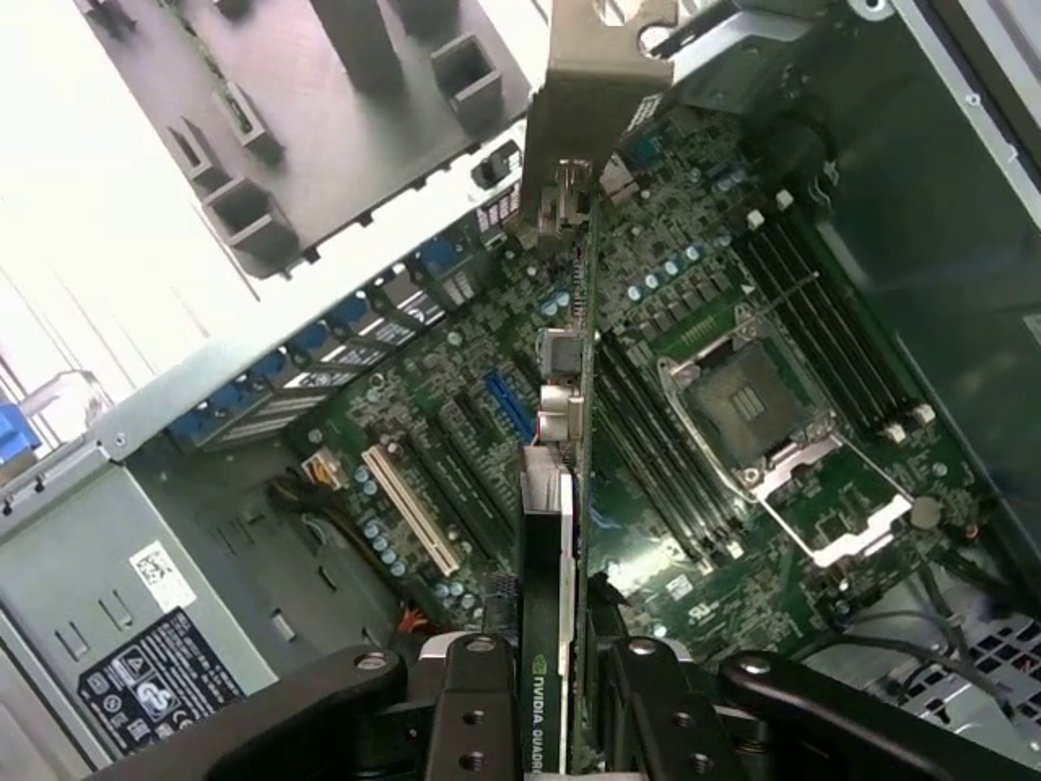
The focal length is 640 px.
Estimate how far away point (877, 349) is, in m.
0.374
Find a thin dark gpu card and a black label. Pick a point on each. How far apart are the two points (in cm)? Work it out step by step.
Thin dark gpu card: pixel (550, 487), depth ~ 13.9 cm
Black label: pixel (156, 677), depth ~ 23.3 cm
Offset in the image plane ~ 16.3 cm
Depth offset = 23.3 - 13.9 = 9.4 cm
Total distance = sqrt(offset in the image plane**2 + depth offset**2) = sqrt(16.3**2 + 9.4**2) = 18.8 cm
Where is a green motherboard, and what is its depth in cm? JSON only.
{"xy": [407, 407], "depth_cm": 37.8}
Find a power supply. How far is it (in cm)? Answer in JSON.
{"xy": [65, 552], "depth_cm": 23.1}
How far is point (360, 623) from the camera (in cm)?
32.4
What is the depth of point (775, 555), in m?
0.380
